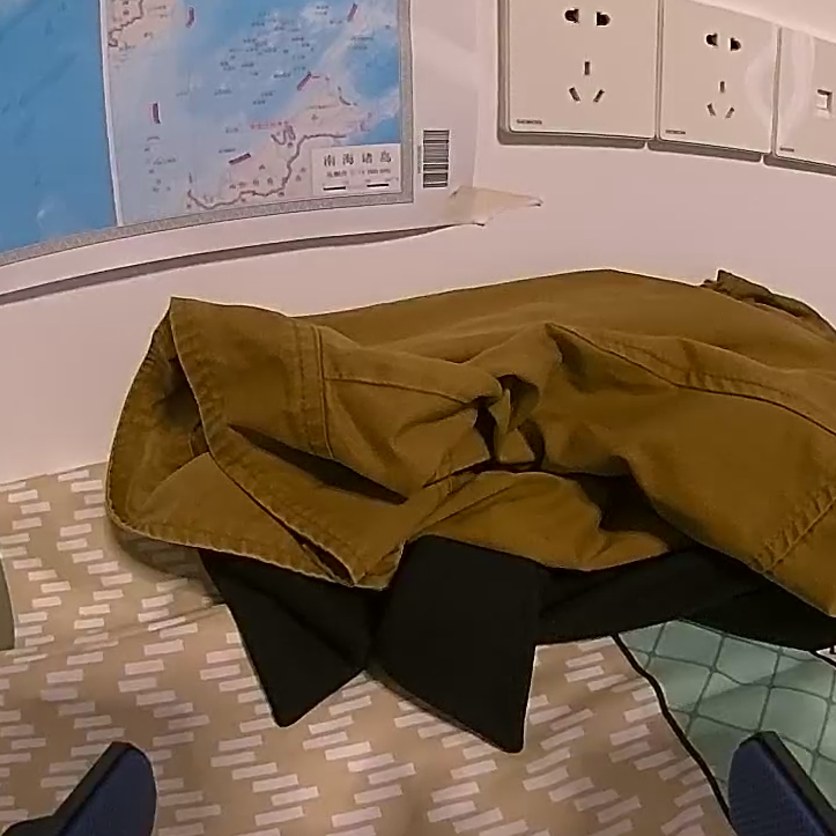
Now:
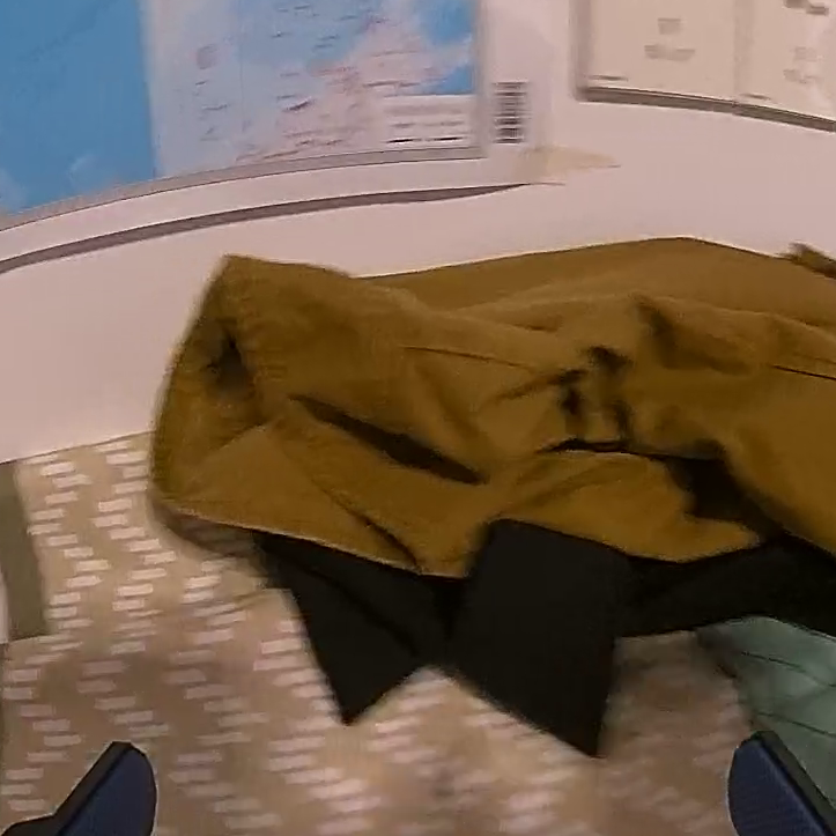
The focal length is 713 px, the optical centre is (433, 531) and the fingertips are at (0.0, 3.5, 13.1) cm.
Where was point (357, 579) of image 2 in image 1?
[293, 593]
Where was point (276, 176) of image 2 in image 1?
[220, 224]
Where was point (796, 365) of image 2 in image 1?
[705, 384]
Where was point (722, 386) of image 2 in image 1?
[630, 406]
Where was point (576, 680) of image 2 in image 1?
[498, 682]
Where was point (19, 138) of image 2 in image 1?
out of view
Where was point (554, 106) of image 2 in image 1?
[478, 151]
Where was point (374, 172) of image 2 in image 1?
[309, 219]
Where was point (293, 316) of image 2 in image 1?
[230, 352]
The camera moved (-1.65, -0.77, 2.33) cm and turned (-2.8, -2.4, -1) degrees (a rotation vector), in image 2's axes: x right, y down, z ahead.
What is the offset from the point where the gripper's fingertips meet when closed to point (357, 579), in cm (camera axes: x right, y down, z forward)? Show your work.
In image 1: (293, 593)
Lens distortion: small
With the camera's turn undone = (293, 593) rotated by (2.8, 2.4, 1) degrees = (323, 556)
Disparity in x = 323 - 357 = -34 px
Pixels from centre = 323 - 433 = -110 px
Depth = (focal length × move right - pixels from centre × move ahead) / disparity = (713 × (-1.65) - (-110) × 2.33) / (-34) = (-1176.45 - (-256.3)) / (-34) = -920.15 / (-34) = 27.1 cm
Right of the camera = (x - centre x) × depth / focal length = (357 - 433) × 27.1 / 713 = -2.9 cm
Down from the camera = (y - centre y) × depth / focal length = (579 - 531) × 27.1 / 713 = 1.8 cm
Offset = (right, down, depth) - fingertips = (-2.9, 1.8, 27.1) - (0.0, 3.5, 13.1) = (-2.9, -1.7, 14.0) cm
Would closing now pinch that exact spot? no
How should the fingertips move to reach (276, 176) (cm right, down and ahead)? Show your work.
In image 1: (220, 224)
Lens distortion: too large to triangulate
Depth ≈ 26.1 cm
Right of the camera ≈ -6.4 cm
Down from the camera ≈ -14.5 cm
Offset = (right, down, depth) - fingertips = (-6.4, -14.5, 26.1) - (0.0, 3.5, 13.1) = (-6.4, -18.0, 13.0) cm
Would closing now pinch that exact spot? no
